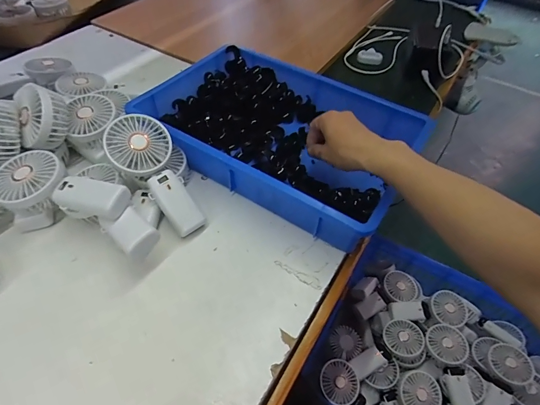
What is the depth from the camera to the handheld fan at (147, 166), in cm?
48.9
